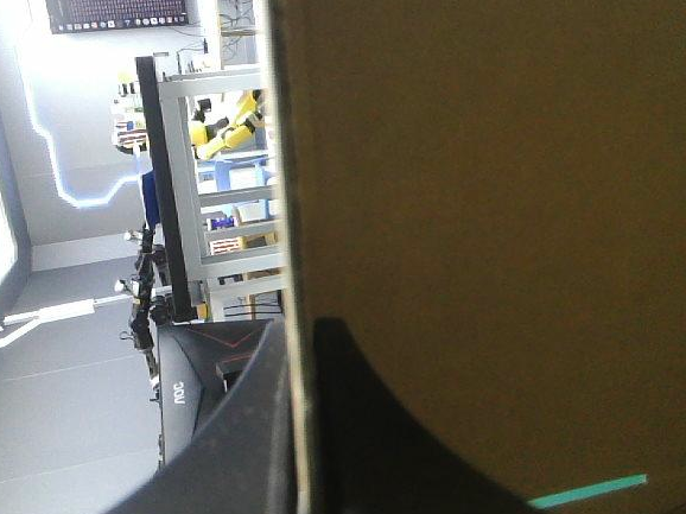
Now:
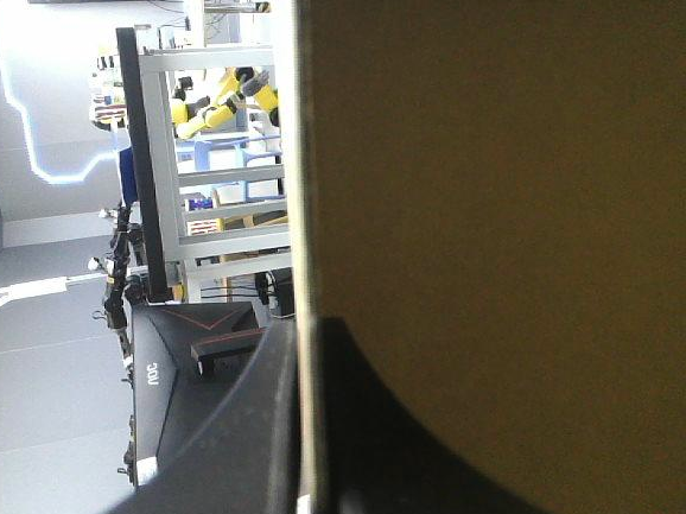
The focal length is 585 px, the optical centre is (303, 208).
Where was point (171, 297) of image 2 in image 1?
[195, 316]
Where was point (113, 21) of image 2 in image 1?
[133, 48]
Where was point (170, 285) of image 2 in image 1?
[194, 304]
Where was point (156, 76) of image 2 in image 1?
[175, 101]
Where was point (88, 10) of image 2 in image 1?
[109, 37]
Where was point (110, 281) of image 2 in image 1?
[136, 302]
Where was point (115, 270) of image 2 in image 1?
[141, 291]
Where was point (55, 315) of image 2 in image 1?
[83, 336]
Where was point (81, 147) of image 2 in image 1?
[105, 171]
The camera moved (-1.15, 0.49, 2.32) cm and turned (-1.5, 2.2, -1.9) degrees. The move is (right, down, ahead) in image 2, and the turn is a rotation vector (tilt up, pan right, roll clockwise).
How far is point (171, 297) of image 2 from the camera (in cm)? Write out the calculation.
Same point in image 1: (195, 316)
Lens distortion: small
Without the rotation = (195, 316) rotated by (1.5, -2.2, 1.9) degrees = (169, 297)
Shift in x = 169 - 171 = -2 px, too small to triangulate
Depth by eye: about 195.3 cm
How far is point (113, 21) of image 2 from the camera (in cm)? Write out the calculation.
Same point in image 1: (133, 48)
Lens distortion: small
Without the rotation = (133, 48) rotated by (1.5, -2.2, 1.9) degrees = (113, 23)
Shift in y = 23 - 21 = 2 px, too small to triangulate
Depth by eye: about 534.4 cm
